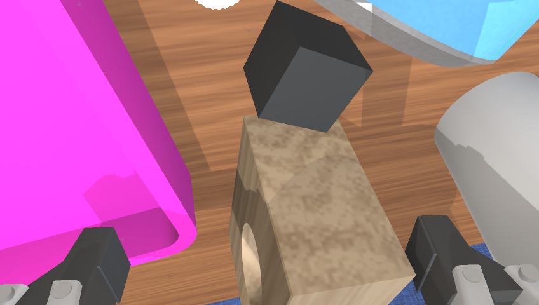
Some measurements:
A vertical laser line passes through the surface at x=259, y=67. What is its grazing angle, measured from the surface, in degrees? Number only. 0
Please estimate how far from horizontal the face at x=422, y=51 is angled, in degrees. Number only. 45
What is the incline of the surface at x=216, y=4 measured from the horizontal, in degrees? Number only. 0
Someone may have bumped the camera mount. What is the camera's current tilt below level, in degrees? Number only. 40
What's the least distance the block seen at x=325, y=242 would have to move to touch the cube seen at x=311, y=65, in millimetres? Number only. 15
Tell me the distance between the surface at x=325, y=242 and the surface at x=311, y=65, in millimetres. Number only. 53
